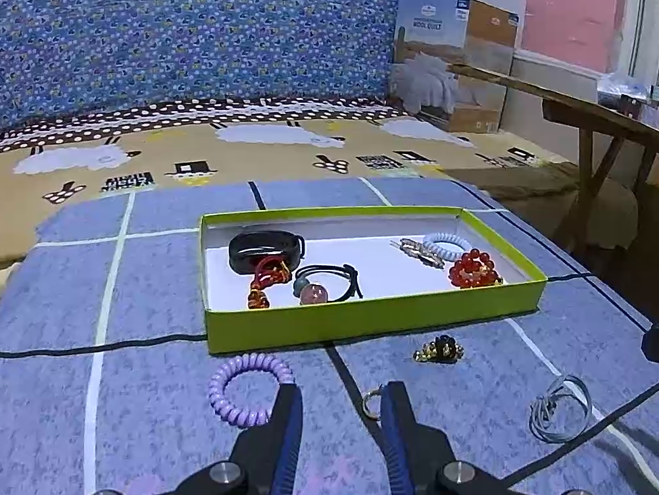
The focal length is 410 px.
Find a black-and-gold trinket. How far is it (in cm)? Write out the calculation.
Location: (438, 349)
Opposite edges: (421, 347), (463, 350)
Size in pixels = sqrt((463 - 421)**2 + (350 - 347)**2) = 42 px
Actual size ~ 3.0 cm
Depth = focal length * actual size / size in pixels = 410 * 3.0 / 42 = 29.3 cm
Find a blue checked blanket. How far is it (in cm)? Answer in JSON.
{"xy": [148, 292], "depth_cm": 30.1}
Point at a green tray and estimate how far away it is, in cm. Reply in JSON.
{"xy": [372, 315], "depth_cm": 27.4}
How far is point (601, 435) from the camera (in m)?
0.217
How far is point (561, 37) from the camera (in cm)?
115.4
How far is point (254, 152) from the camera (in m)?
0.893
